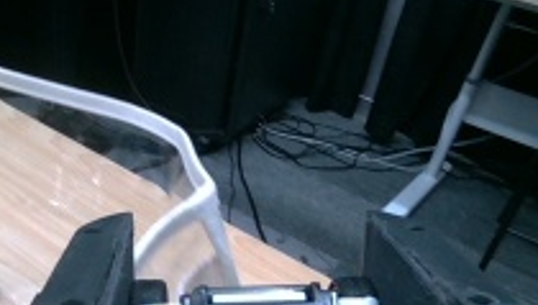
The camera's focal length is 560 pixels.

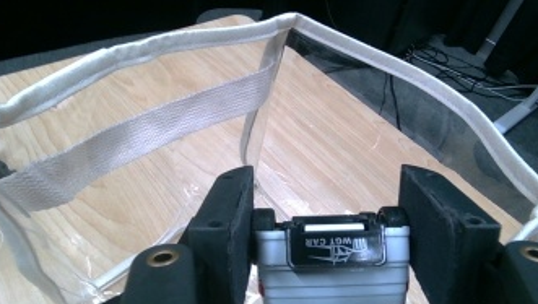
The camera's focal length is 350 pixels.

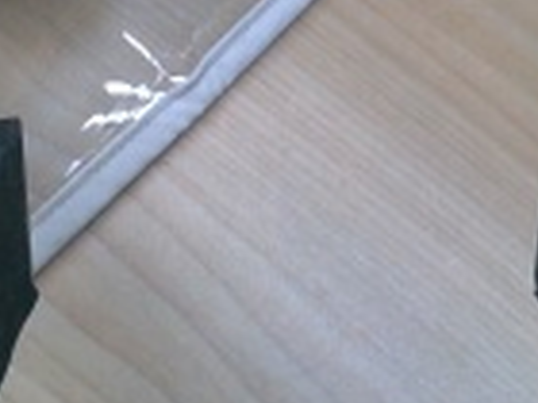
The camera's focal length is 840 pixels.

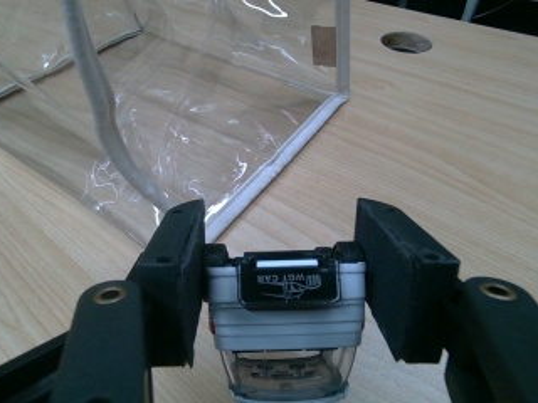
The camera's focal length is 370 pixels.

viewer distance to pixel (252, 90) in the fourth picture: 0.3 m.
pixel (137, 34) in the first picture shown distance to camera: 1.6 m.
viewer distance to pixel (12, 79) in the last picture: 0.3 m.
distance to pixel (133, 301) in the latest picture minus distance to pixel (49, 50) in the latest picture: -0.3 m.
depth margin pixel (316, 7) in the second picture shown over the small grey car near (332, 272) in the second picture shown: 1.4 m.
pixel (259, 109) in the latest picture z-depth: 0.3 m.
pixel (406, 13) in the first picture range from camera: 2.0 m.
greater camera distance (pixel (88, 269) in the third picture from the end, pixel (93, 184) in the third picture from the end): Pixel (93, 184) in the third picture from the end.
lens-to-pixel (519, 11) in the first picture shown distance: 1.8 m.
